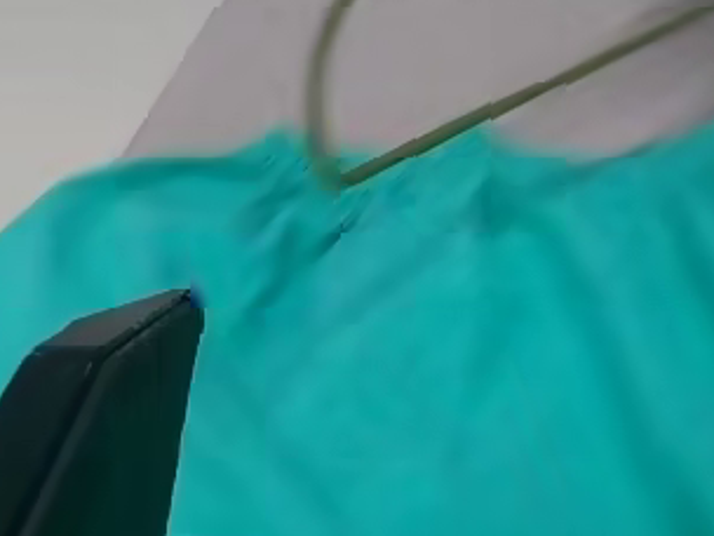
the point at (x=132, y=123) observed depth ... 45.3 centimetres.
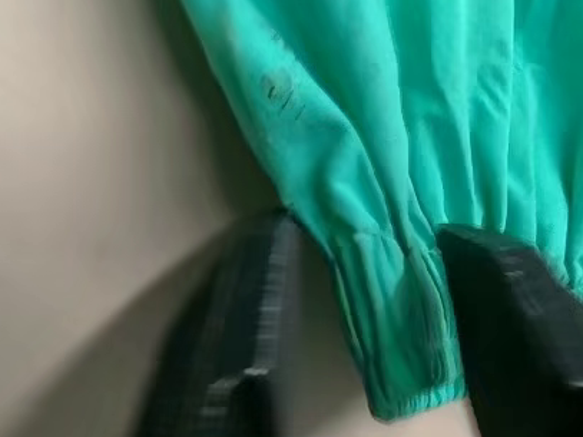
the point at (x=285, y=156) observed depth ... 9.2 centimetres.
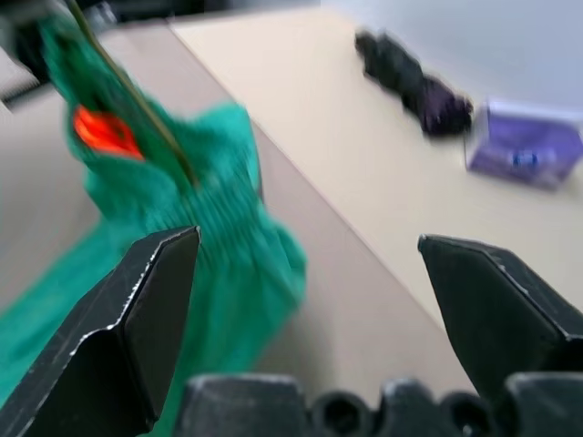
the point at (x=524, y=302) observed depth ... 6.3 centimetres.
